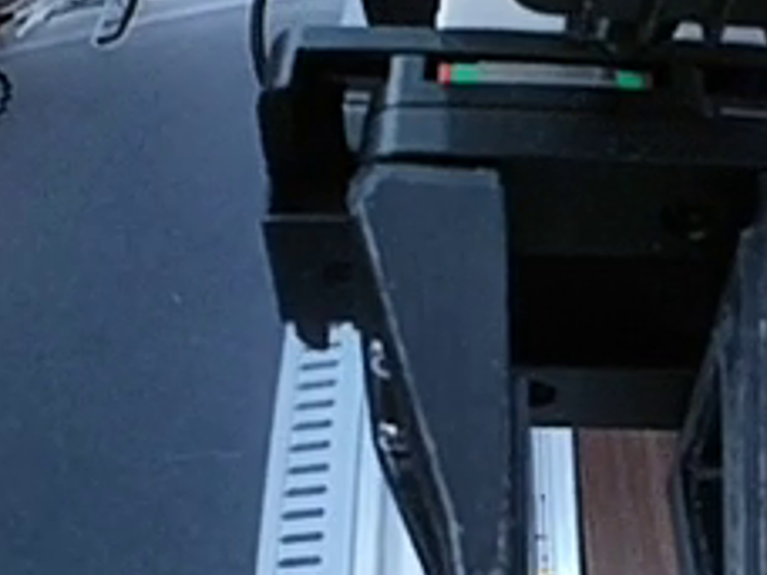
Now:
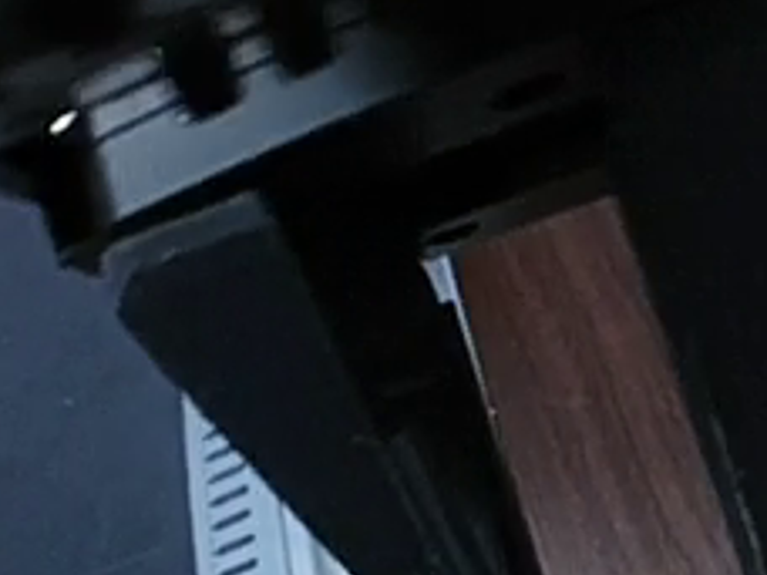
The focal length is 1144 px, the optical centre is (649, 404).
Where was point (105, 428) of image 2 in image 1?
[206, 331]
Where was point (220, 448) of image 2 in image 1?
[320, 380]
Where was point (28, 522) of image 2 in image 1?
[109, 392]
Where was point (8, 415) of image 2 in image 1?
[111, 291]
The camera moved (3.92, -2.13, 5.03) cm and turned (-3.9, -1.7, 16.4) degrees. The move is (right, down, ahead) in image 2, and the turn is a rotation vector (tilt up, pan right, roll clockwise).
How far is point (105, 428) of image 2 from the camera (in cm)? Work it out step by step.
Same point in image 1: (206, 331)
Lens distortion: too large to triangulate
Depth by eye ≈ 45.9 cm
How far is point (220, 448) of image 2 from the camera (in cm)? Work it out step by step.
Same point in image 1: (320, 380)
Lens distortion: too large to triangulate
Depth by eye ≈ 43.8 cm
